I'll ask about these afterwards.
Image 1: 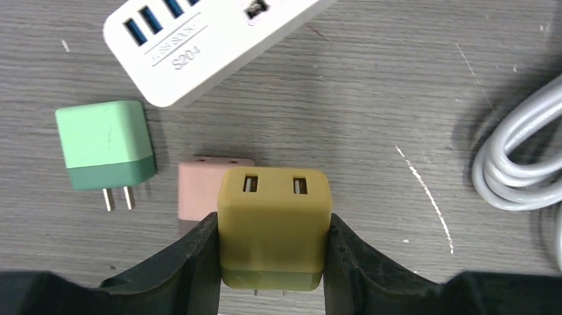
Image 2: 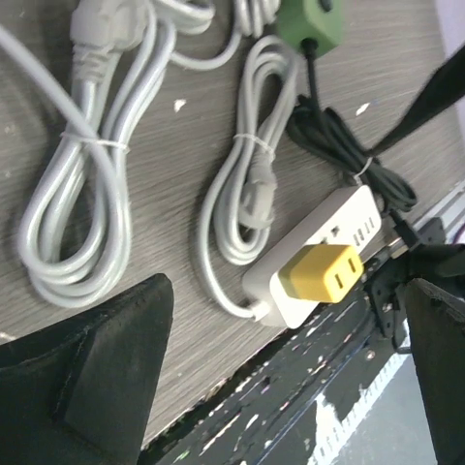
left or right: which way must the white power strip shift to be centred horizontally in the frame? Left.
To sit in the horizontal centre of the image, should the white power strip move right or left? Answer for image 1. Right.
